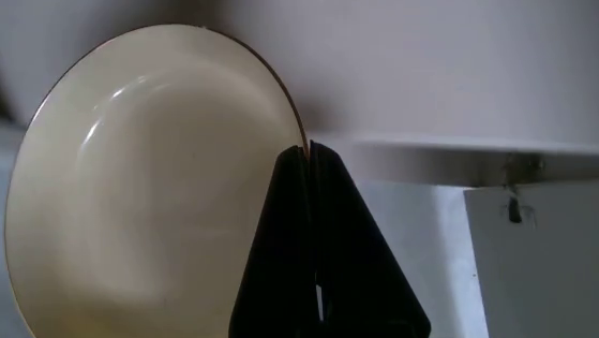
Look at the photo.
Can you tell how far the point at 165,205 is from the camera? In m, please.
roughly 0.17 m
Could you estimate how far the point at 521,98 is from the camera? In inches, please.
roughly 8 in
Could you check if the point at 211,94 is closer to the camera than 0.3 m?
yes
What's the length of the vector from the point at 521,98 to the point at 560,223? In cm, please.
roughly 21 cm
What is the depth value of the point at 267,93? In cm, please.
roughly 15 cm
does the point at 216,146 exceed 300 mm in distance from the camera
no
